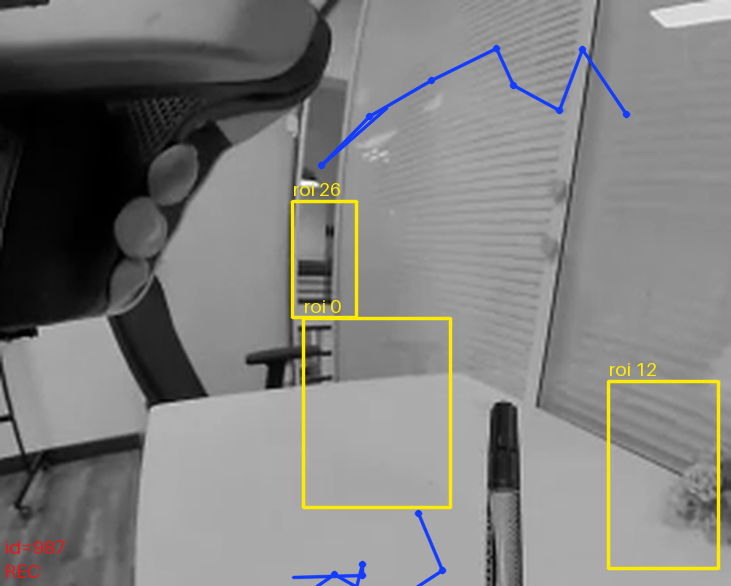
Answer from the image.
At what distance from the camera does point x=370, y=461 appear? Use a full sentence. From the viewpoint of this photo, point x=370, y=461 is 0.470 metres away.
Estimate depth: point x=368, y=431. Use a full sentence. The distance between the lens and point x=368, y=431 is 0.558 metres.
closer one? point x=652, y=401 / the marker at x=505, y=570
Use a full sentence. Checking point x=652, y=401 against the marker at x=505, y=570, the one with less depth is the marker at x=505, y=570.
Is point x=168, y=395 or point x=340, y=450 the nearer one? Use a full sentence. Point x=168, y=395 and point x=340, y=450 differ in depth, and the closer of them is point x=340, y=450.
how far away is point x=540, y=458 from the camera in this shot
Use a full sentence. The distance between the camera and point x=540, y=458 comes out to 0.462 metres.
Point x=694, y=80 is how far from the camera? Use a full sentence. The z-distance from the camera to point x=694, y=80 is 0.464 metres.
